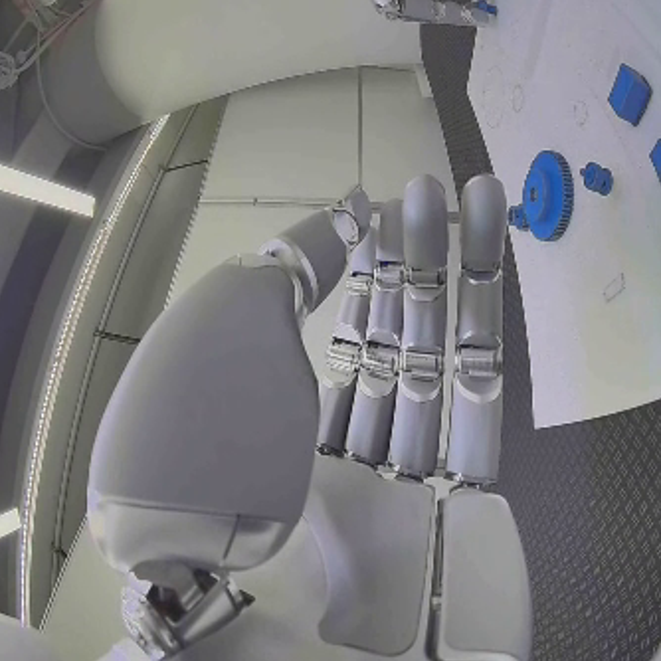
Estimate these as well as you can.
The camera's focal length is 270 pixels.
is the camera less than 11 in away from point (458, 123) No
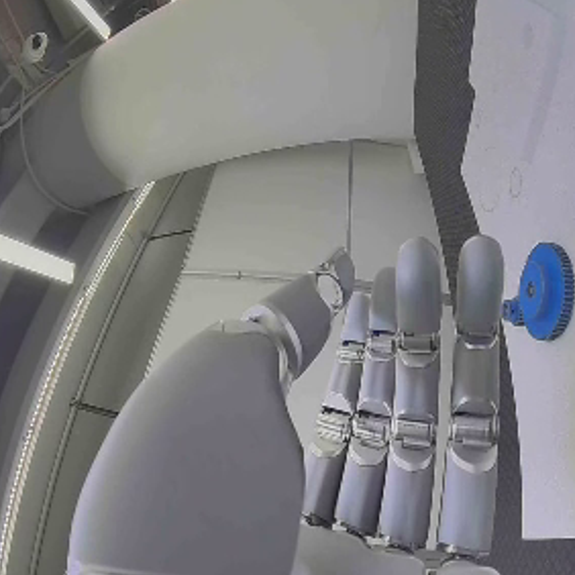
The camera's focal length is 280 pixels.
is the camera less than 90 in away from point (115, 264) Yes
